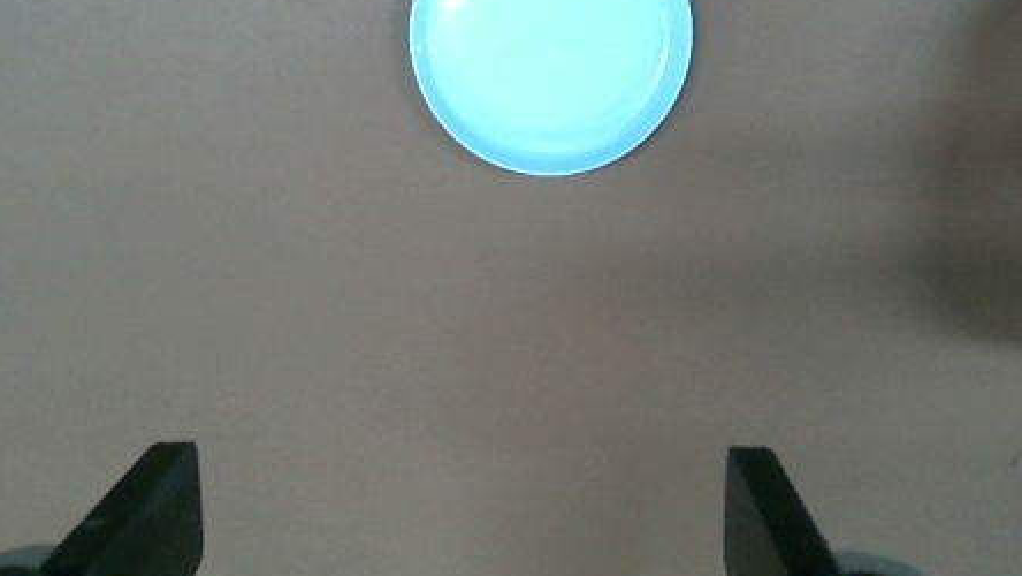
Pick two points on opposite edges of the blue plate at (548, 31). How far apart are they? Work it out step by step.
Actual span ~ 18.9 cm
Edge pixels: (408, 34), (693, 34)
Apparent span = 693 - 408 = 285 px
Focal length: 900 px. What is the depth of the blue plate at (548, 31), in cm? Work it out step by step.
Distance = focal length * actual span / apparent span = 900 * 18.9 / 285 = 59.7 cm
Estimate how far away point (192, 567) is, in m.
0.151
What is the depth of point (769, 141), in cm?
61.4
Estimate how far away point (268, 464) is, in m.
0.646
